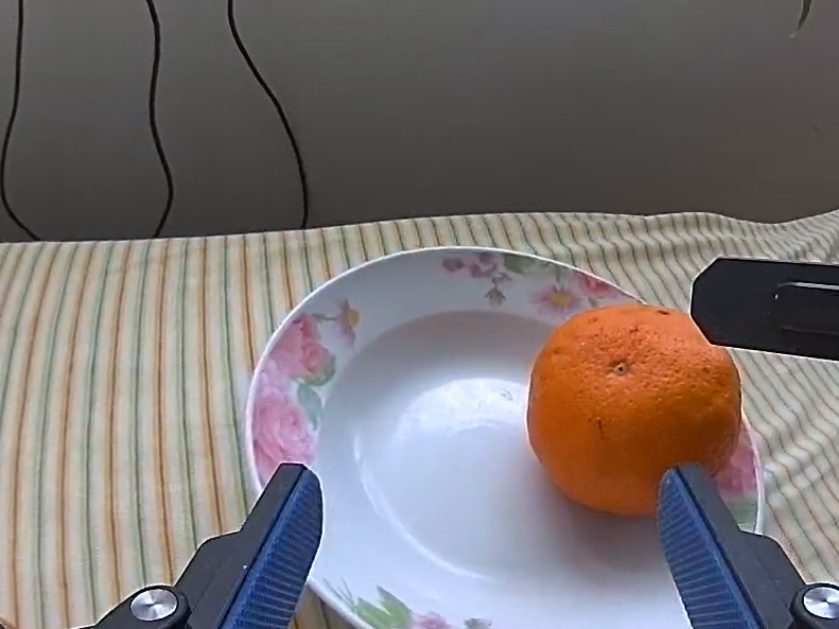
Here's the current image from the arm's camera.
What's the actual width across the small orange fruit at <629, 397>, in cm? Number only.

6.9

